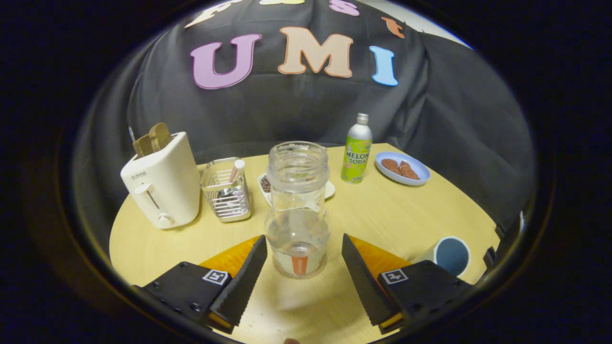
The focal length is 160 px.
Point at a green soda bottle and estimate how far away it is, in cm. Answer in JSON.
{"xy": [357, 150], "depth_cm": 33.8}
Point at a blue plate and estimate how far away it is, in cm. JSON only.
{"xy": [402, 168], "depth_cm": 42.8}
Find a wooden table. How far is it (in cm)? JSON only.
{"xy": [397, 215], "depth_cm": 27.8}
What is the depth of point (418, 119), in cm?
75.6
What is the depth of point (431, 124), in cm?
73.5
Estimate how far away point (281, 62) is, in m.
0.426
